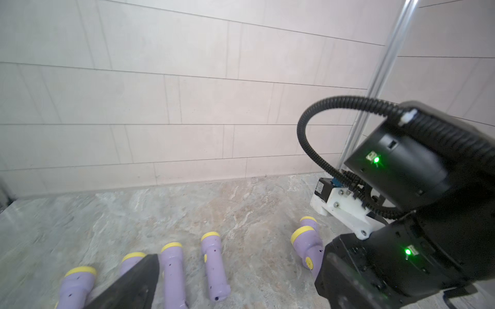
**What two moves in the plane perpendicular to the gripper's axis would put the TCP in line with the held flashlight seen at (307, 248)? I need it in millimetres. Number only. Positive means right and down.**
(131, 205)

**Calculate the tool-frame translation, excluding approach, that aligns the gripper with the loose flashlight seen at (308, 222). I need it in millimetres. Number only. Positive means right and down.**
(163, 219)

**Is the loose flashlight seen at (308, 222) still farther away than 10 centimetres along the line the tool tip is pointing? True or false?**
True.

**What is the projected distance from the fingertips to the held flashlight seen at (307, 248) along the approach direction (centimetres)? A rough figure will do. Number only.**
17

